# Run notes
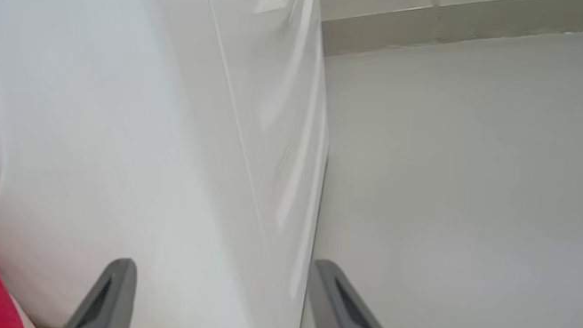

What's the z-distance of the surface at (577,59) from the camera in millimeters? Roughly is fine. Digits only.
851
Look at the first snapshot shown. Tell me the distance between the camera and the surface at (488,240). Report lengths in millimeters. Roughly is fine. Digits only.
552
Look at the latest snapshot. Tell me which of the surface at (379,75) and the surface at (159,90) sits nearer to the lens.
surface at (159,90)
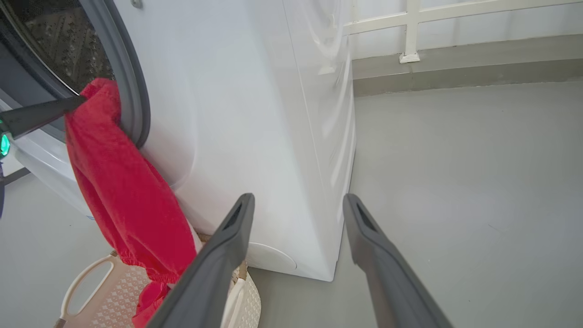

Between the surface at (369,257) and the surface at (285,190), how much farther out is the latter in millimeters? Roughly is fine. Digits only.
166
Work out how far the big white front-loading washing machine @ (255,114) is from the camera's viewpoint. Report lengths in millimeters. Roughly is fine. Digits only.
186
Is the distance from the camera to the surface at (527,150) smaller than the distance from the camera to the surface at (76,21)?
nope
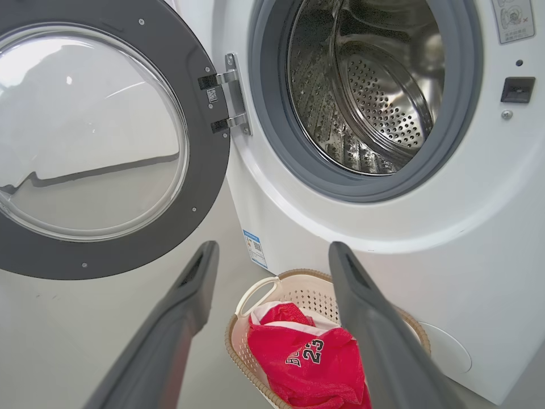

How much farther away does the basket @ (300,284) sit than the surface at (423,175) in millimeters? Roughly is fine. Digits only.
232
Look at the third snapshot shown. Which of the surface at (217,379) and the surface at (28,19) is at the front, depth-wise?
surface at (28,19)
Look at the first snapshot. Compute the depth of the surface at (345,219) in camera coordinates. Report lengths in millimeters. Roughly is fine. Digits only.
598
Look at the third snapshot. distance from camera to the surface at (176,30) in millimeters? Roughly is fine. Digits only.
416
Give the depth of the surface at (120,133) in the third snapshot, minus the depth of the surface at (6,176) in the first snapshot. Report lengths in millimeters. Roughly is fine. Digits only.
188
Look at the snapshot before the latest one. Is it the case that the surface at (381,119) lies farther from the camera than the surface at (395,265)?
yep
